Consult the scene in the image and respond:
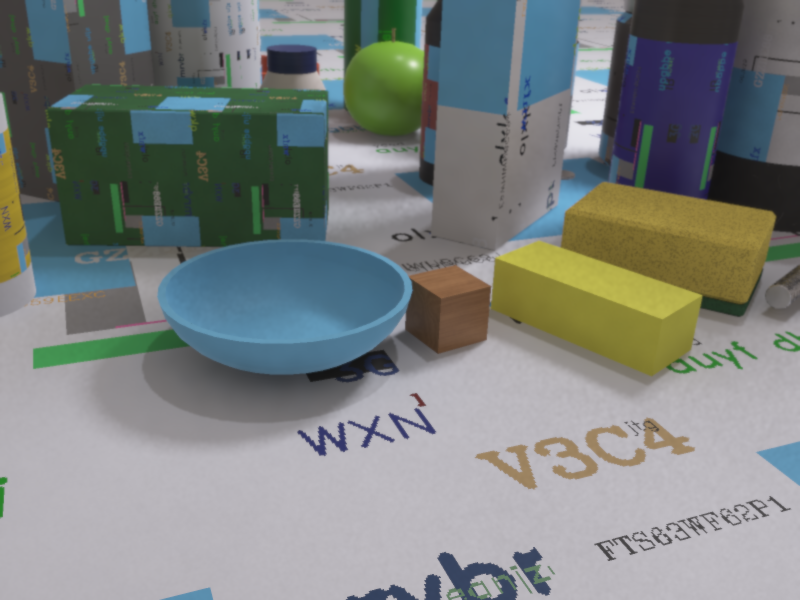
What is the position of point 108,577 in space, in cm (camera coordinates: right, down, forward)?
(-7.8, 7.4, 21.8)

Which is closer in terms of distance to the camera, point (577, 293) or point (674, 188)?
point (577, 293)

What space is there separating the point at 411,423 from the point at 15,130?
33.3 centimetres

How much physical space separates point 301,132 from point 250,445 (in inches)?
7.42

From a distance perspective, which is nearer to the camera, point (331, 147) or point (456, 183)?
point (456, 183)

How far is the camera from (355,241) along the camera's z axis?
44.7cm

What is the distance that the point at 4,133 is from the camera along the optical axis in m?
0.339

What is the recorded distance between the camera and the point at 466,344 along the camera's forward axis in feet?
1.122

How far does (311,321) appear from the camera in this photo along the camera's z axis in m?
0.350

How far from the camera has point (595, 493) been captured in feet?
0.843

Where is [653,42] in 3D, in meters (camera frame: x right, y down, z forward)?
(0.134, -0.136, 0.434)

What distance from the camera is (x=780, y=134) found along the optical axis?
1.515ft

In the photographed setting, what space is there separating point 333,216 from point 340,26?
889 millimetres

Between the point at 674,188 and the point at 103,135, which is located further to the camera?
the point at 674,188

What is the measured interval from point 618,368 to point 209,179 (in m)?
0.223

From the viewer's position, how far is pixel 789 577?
0.743 feet

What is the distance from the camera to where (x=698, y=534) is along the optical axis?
0.241 meters
